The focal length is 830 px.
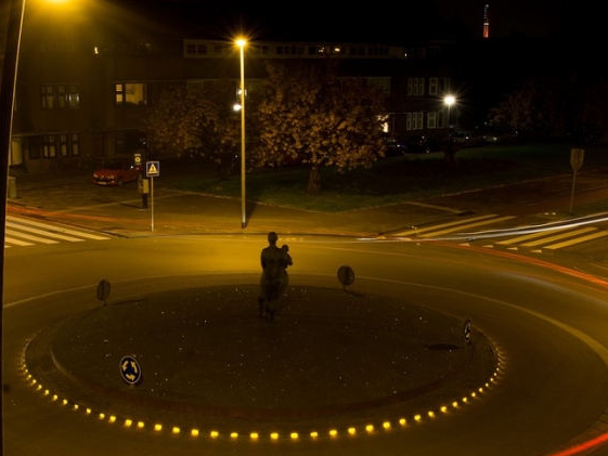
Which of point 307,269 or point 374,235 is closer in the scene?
point 307,269

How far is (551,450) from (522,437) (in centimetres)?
54

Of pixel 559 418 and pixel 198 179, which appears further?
pixel 198 179

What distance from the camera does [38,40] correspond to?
4833cm

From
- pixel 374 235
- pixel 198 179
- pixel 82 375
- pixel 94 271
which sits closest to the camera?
pixel 82 375

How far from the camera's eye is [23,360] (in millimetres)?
16404

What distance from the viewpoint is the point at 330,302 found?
19750 mm

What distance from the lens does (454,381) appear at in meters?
15.4

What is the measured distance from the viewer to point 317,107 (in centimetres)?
3862

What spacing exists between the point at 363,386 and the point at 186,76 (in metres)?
45.3

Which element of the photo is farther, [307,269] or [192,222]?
[192,222]

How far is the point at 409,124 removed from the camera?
2861 inches

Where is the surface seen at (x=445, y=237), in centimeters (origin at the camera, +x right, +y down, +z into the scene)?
(521, 37, 3104)

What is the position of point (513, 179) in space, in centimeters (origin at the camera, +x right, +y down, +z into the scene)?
(1153, -267, 4696)

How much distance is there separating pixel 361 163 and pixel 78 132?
2072cm

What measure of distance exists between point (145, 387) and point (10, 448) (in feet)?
8.67

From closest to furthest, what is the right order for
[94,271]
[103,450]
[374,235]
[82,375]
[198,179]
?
[103,450] → [82,375] → [94,271] → [374,235] → [198,179]

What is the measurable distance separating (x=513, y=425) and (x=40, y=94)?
1618 inches

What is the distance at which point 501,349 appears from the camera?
17.9 m

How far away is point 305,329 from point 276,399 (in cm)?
365

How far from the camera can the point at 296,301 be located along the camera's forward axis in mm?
19773

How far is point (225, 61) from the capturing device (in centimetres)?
5971

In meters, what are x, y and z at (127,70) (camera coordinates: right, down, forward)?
(-11.38, -10.10, 53.65)
